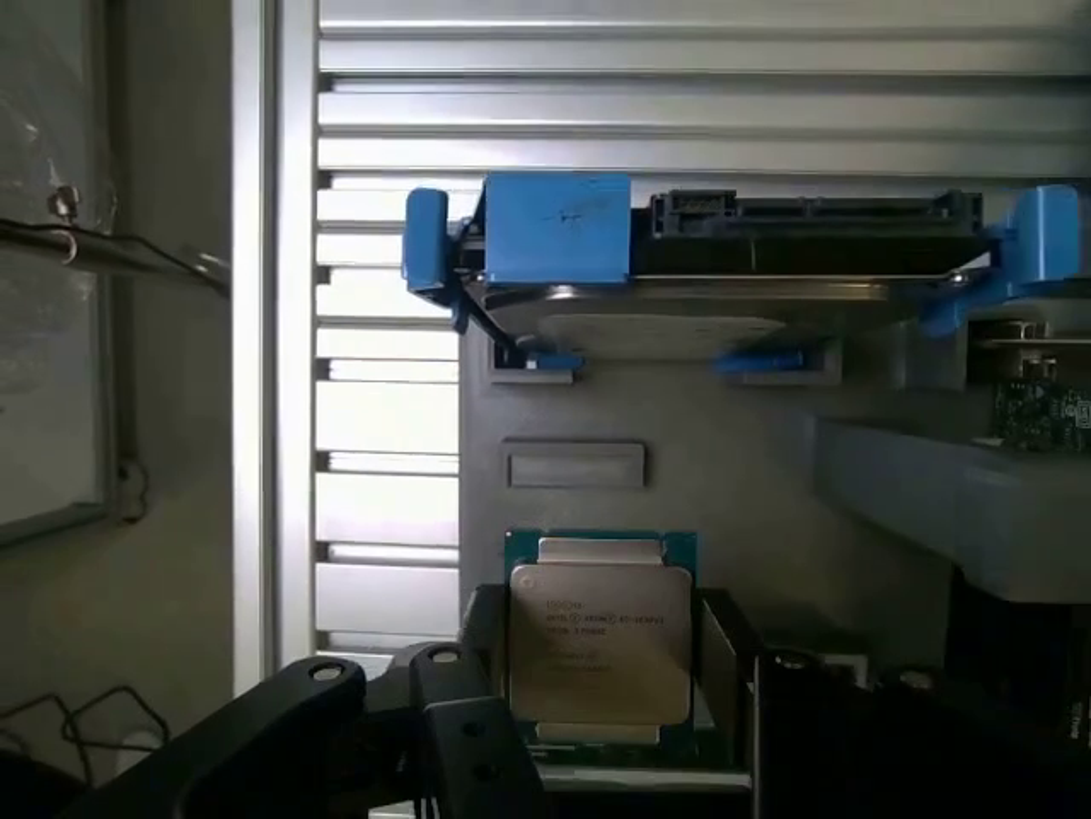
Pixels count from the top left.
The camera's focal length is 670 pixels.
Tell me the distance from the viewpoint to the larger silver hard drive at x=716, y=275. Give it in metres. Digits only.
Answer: 0.124
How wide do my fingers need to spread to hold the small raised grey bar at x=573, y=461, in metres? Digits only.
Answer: 0.019
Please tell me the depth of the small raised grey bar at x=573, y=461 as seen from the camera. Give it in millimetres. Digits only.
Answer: 266
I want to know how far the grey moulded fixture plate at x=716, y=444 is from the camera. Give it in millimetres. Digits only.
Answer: 271
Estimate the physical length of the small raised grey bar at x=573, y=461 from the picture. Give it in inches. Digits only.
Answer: 2.2
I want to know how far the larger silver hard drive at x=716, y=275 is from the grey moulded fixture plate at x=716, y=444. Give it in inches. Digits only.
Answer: 6.2
